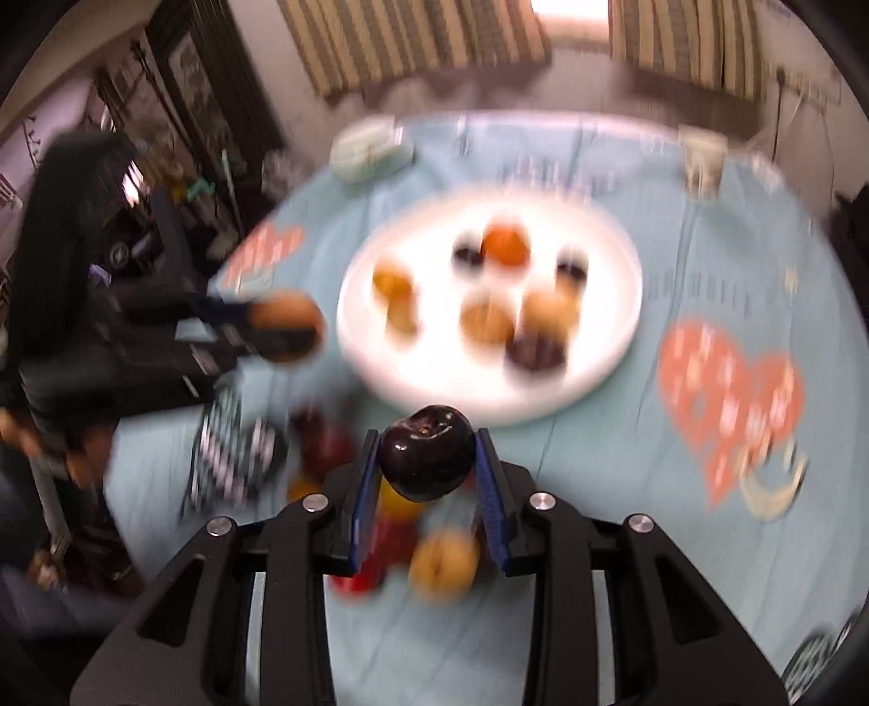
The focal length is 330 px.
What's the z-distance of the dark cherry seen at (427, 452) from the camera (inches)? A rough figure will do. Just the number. 4
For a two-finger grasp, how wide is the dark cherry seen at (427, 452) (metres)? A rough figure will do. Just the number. 0.03
